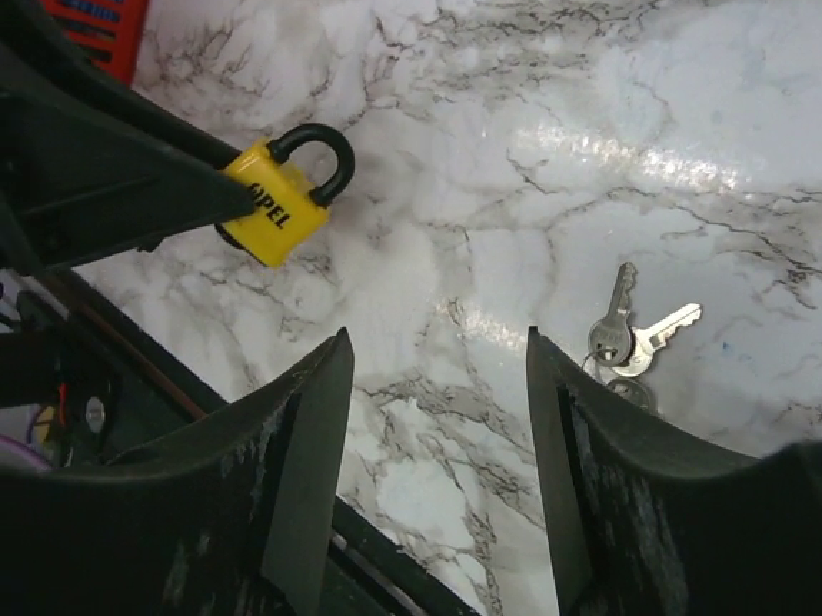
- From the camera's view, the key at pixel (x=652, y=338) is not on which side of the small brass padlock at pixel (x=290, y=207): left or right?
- Left.
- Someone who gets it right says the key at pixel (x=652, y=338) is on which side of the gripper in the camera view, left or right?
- Right.
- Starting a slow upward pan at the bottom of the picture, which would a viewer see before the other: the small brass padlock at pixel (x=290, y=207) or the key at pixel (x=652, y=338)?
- The key.
